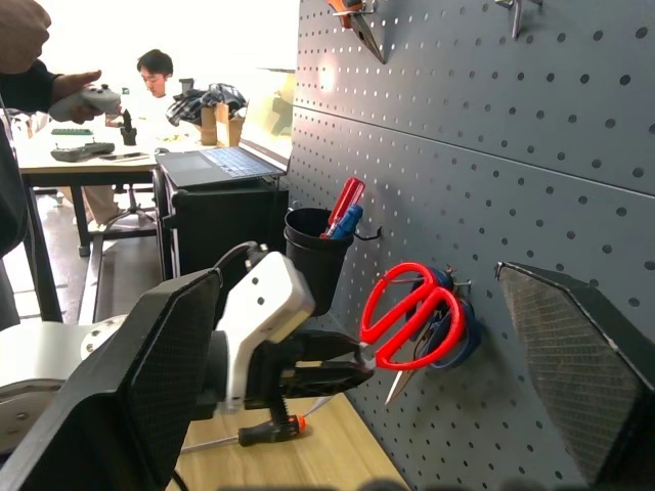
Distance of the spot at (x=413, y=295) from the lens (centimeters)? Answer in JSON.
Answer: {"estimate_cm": 30.7}
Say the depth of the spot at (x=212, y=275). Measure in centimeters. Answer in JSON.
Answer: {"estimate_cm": 10.1}
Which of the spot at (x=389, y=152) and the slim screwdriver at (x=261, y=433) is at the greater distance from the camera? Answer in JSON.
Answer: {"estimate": "slim screwdriver at (x=261, y=433)"}
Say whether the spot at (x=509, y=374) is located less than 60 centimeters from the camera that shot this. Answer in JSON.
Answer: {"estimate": true}
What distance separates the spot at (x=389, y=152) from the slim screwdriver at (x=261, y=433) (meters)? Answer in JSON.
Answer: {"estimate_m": 0.368}
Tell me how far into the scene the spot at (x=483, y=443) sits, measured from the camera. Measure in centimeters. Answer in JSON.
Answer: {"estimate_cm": 34.0}
